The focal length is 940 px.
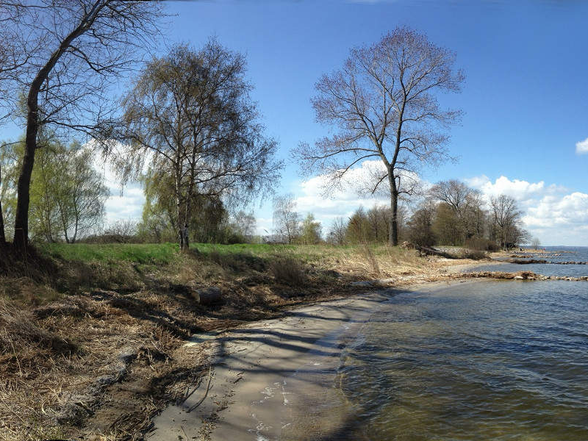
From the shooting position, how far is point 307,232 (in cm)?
4361

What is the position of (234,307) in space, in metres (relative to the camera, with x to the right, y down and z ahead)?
(-0.59, 1.11, 12.44)

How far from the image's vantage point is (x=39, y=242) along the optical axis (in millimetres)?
20164

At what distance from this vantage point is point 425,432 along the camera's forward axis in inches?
218

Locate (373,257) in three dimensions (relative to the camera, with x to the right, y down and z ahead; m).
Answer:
(2.13, 0.91, 22.97)

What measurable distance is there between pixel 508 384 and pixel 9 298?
234 inches

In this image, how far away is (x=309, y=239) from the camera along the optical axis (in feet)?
134

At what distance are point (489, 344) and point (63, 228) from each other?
1230 inches

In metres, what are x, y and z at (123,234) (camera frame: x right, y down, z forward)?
(-7.56, 0.69, 49.40)

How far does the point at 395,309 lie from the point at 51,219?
25.4 metres

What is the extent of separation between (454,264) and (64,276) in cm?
1902

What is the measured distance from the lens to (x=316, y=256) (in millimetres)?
23516

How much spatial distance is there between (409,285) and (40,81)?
25.4 ft

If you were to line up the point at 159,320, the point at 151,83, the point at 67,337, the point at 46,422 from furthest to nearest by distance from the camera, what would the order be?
the point at 151,83, the point at 159,320, the point at 67,337, the point at 46,422

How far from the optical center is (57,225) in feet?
125

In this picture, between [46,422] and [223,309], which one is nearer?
[46,422]

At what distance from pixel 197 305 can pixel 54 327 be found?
306 cm

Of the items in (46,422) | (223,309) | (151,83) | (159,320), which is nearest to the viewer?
(46,422)

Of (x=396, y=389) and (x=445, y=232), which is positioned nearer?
(x=396, y=389)

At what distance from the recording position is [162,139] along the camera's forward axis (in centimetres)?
2396

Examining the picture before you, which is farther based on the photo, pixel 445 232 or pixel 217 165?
pixel 445 232

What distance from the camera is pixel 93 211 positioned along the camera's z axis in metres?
43.8

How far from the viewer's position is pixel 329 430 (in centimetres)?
567
